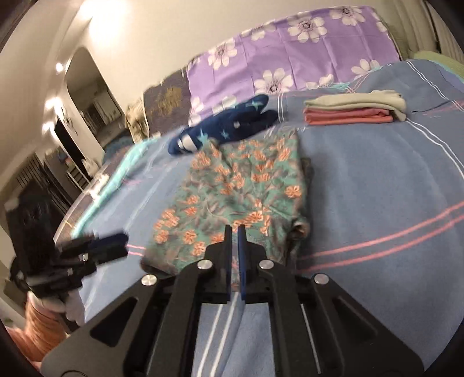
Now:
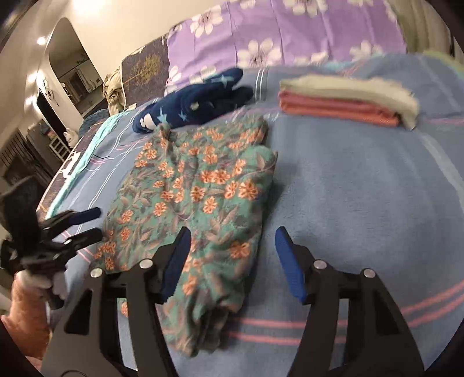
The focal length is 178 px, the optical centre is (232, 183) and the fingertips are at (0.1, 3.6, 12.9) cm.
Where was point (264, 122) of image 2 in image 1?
[296, 133]
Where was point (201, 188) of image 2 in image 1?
[259, 175]
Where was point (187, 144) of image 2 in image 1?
[234, 154]
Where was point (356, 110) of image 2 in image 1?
[362, 115]
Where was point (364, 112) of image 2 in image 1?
[368, 115]
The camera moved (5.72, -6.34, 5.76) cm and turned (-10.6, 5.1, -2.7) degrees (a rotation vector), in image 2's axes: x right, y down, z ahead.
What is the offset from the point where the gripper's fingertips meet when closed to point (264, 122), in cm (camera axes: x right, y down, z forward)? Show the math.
Same point in image 1: (296, 133)
Lens distortion: too large to triangulate
Estimated depth ≈ 26.6 cm
Right of the camera ≈ 5.1 cm
Down from the camera ≈ -9.5 cm
From the fingertips = (right, down, depth) - fingertips = (5.1, -9.5, 26.6) - (0.1, 3.6, 12.9) = (5.0, -13.1, 13.7) cm
Between the fingers? no
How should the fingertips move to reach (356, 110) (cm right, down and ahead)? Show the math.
Same point in image 1: (362, 115)
Lens distortion: too large to triangulate
Estimated depth ≈ 18.9 cm
Right of the camera ≈ 17.4 cm
Down from the camera ≈ -10.1 cm
From the fingertips = (right, down, depth) - fingertips = (17.4, -10.1, 18.9) - (0.1, 3.6, 12.9) = (17.3, -13.7, 6.0) cm
Between the fingers? no
